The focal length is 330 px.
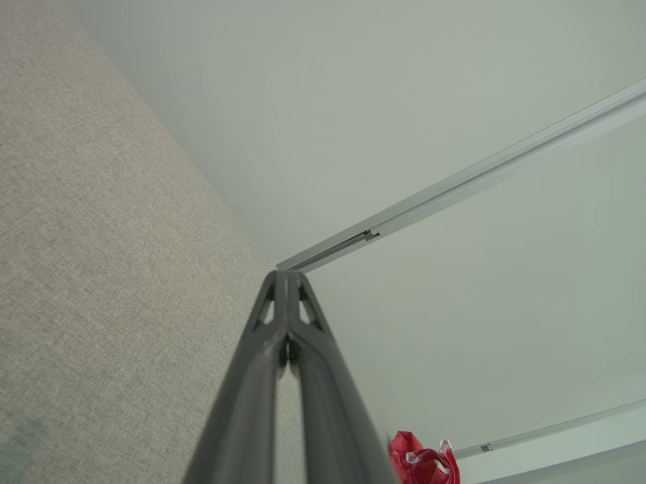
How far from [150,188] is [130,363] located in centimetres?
16.5

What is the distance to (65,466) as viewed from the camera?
5.25 inches

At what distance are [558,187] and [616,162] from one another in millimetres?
121

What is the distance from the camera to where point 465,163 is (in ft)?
2.39

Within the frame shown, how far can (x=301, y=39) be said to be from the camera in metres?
0.59

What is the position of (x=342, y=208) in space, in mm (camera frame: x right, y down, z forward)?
(41, -77, 760)

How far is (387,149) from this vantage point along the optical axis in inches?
27.65

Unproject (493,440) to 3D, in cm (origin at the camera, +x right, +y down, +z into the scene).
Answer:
(63.1, 73.7, 122.4)

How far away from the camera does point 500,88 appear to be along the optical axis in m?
0.66

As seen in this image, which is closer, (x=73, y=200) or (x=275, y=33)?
(x=73, y=200)

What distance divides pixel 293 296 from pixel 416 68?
0.66 m

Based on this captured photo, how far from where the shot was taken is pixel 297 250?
31.81 inches

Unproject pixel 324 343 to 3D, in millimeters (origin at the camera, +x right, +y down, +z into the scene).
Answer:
(0, 23, 74)

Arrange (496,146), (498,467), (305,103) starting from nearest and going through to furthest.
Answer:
(305,103), (496,146), (498,467)

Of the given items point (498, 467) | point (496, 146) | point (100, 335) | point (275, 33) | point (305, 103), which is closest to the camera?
point (100, 335)

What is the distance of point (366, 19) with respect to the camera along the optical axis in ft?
1.93

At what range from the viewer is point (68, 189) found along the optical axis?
0.670ft

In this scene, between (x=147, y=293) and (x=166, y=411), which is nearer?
(x=166, y=411)

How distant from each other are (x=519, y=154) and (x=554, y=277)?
36.3cm

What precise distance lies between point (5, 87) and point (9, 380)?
0.19 metres

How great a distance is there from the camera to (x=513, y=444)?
1.23m

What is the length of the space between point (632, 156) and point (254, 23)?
0.82 m

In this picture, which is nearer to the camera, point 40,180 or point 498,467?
point 40,180
